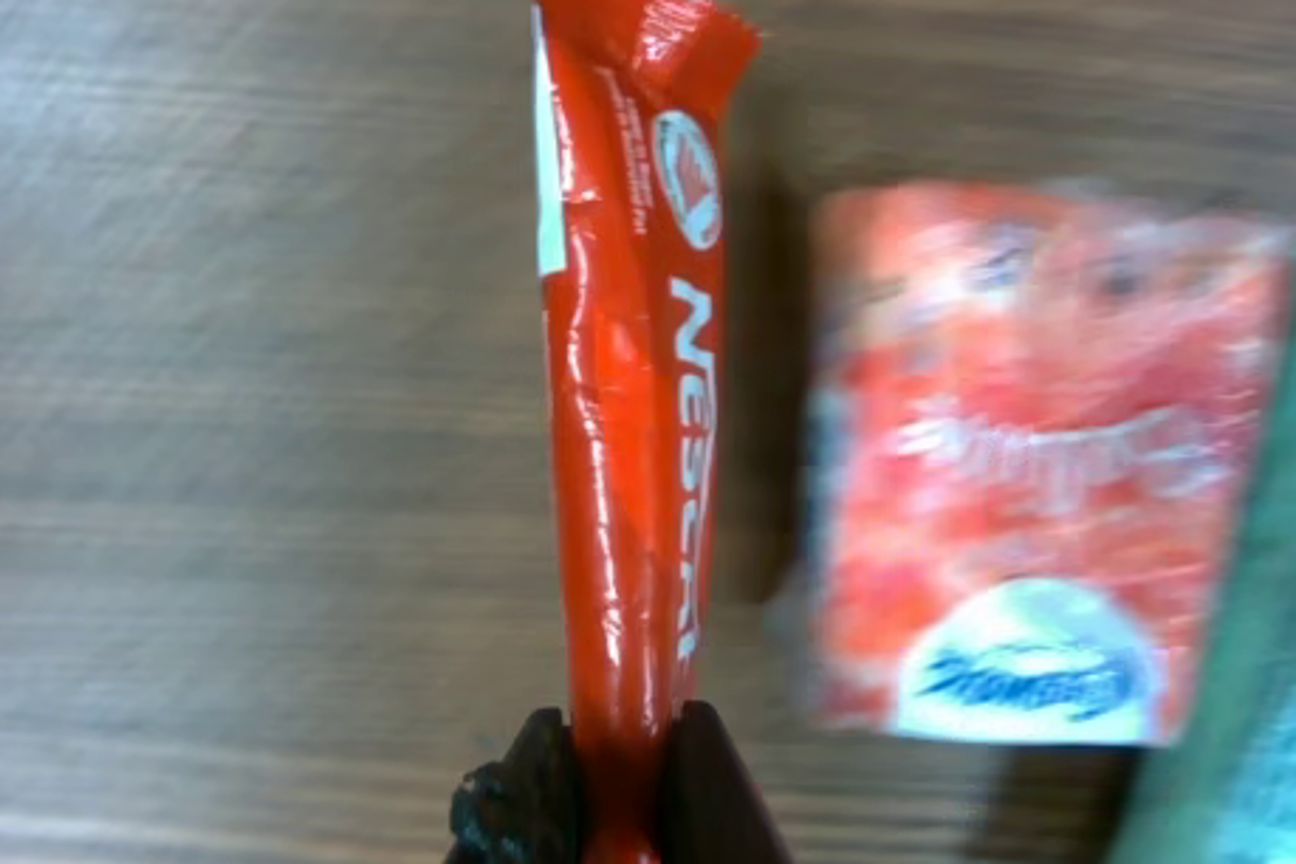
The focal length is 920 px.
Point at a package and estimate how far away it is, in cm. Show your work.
Position in the image: (1051, 343)
Edges: (1020, 740), (1057, 193)
Size in the image = √((1057 − 1020)² + (740 − 193)²) = 548 px
Real size ≈ 7.2 cm
Depth = focal length × real size / size in the image = 920 × 7.2 / 548 = 12.1 cm
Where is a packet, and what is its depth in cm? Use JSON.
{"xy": [611, 244], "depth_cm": 8.4}
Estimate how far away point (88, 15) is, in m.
0.126
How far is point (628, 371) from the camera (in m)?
0.083
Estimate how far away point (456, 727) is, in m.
0.151
